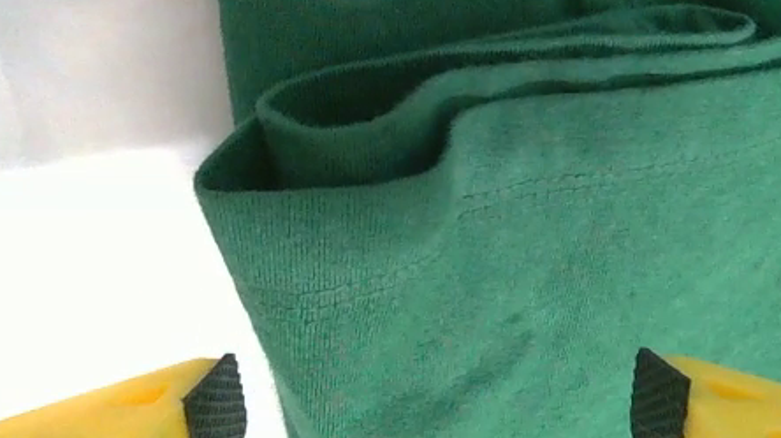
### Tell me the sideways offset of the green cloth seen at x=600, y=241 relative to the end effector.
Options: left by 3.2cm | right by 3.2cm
right by 3.2cm

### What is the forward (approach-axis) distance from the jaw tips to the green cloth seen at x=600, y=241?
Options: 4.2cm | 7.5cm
4.2cm

